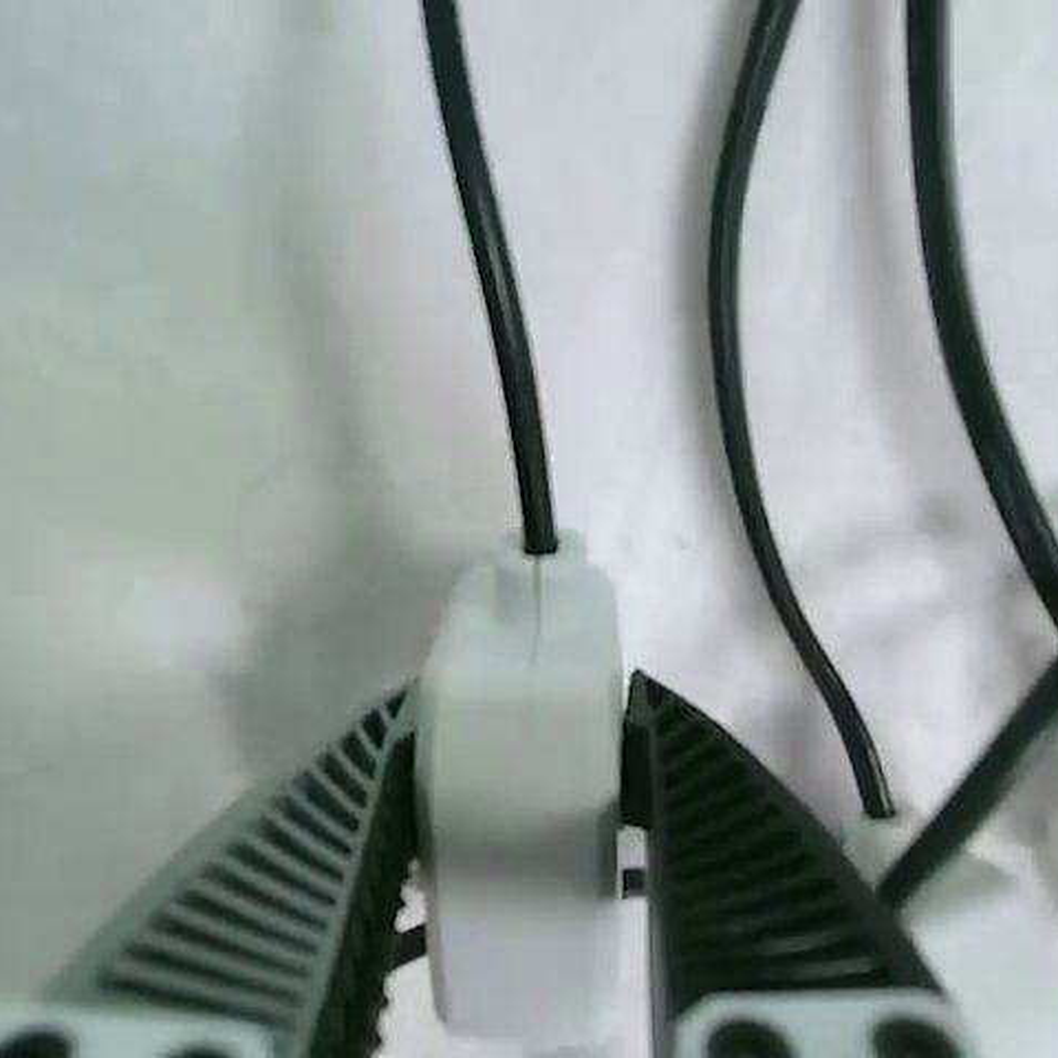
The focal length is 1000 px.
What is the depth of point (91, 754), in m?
0.144
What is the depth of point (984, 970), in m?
0.130
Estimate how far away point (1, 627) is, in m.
0.137
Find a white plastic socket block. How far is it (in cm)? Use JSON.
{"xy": [530, 904], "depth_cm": 11.2}
